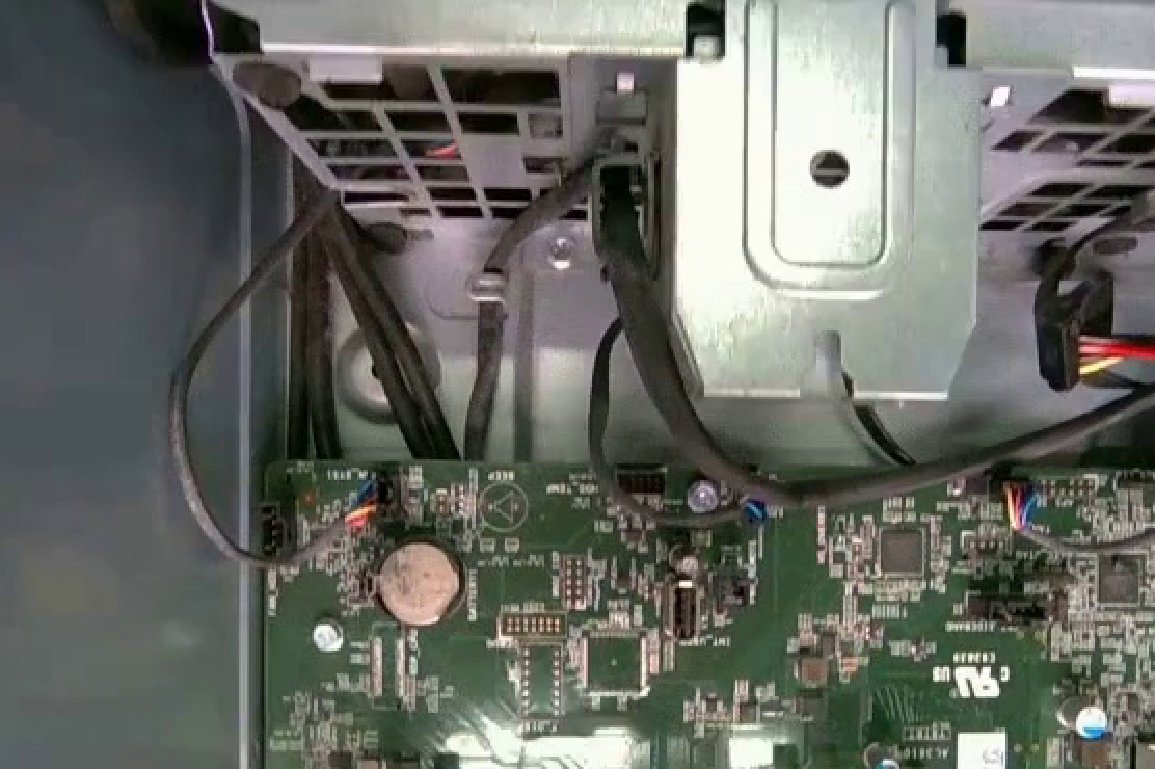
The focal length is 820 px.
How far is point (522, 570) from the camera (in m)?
0.21
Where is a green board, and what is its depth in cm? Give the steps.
Pixel: (790, 651)
Opposite edges: (266, 617), (1135, 739)
Apparent size = sqrt((1135 - 266)^2 + (739 - 617)^2) = 878 px
True size ≈ 22.8 cm
Distance = focal length * true size / apparent size = 820 * 22.8 / 878 = 21.3 cm
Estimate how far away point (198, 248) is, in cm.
17.6
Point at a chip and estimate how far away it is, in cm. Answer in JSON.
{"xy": [900, 543], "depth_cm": 21.2}
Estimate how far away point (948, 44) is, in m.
0.13
